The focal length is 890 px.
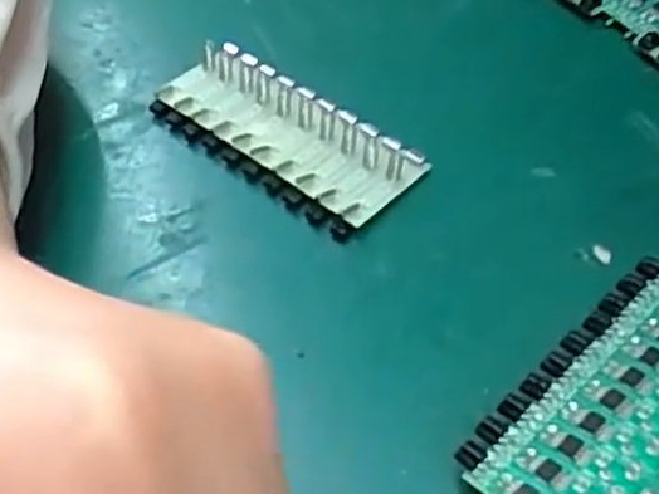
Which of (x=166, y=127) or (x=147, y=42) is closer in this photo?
(x=166, y=127)

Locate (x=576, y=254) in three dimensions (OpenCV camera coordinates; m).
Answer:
(0.064, 0.002, 0.238)

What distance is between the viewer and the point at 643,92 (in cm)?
27.7

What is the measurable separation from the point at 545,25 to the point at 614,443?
0.511ft

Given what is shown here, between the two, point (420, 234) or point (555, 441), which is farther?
point (420, 234)

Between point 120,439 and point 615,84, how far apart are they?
0.766ft

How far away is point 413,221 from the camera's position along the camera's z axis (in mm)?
244

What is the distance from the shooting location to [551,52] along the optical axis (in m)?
0.292

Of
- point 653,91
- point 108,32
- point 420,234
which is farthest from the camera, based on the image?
point 108,32

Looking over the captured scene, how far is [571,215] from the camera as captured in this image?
0.810ft

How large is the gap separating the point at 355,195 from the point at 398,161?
1.7 centimetres

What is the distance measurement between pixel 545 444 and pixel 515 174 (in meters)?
0.089

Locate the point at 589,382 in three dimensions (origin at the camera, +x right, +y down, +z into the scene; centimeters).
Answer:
(5.7, 3.0, 20.3)

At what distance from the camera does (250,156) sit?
0.817ft

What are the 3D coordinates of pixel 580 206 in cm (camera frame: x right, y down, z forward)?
(6.7, -1.1, 24.8)

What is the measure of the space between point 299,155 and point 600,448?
4.33 inches

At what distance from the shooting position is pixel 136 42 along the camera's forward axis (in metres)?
0.443

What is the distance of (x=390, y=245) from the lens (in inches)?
9.42

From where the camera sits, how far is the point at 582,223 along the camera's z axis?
0.244 m

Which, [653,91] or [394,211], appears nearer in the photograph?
[394,211]

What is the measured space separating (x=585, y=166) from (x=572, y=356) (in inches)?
2.72

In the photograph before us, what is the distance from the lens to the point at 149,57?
45.2 centimetres

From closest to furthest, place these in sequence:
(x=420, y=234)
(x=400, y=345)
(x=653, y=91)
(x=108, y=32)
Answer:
(x=400, y=345) → (x=420, y=234) → (x=653, y=91) → (x=108, y=32)
